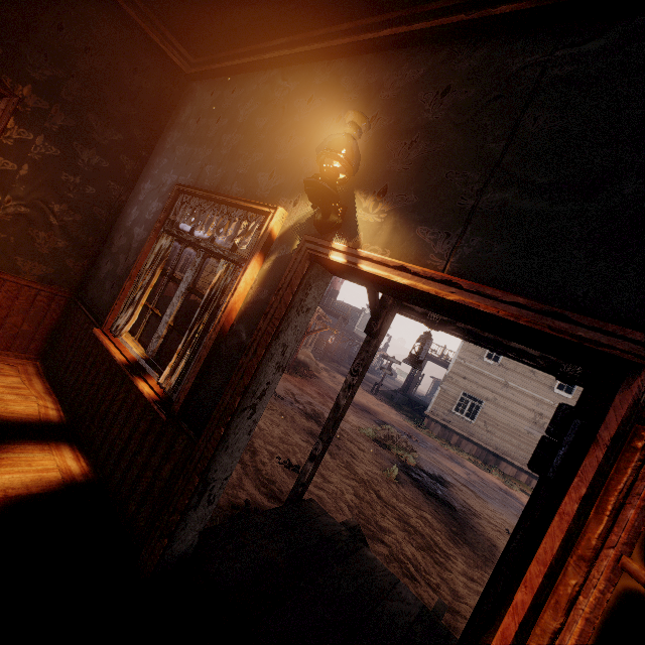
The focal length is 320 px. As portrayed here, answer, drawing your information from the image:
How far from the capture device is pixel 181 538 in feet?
6.75

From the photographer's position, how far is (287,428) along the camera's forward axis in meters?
8.66

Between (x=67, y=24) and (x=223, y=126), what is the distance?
1.67m

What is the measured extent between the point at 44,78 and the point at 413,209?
3.75m

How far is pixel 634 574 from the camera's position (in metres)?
0.85

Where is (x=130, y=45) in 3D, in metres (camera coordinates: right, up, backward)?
(-2.02, 2.91, -3.39)

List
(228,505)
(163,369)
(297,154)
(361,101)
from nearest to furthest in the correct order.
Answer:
(361,101) < (297,154) < (163,369) < (228,505)

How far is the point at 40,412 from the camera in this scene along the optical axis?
9.36 ft

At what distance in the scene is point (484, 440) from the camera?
768 inches

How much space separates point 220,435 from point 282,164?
2.00 meters

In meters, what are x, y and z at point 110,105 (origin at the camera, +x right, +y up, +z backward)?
(-2.27, 2.32, -3.45)

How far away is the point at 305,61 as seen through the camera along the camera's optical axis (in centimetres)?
268

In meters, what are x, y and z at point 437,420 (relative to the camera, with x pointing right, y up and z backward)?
(7.39, -6.29, -20.66)

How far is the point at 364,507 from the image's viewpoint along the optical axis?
6449 millimetres

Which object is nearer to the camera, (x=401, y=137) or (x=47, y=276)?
(x=401, y=137)

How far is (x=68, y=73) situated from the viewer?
313 centimetres

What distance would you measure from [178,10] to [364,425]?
1299 cm

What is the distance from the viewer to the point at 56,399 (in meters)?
3.18

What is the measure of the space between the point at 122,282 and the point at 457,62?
134 inches

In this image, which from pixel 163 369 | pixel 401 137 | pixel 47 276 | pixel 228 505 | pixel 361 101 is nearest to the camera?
pixel 401 137

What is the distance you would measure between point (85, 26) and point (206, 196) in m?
2.19

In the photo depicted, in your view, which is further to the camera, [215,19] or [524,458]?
[524,458]
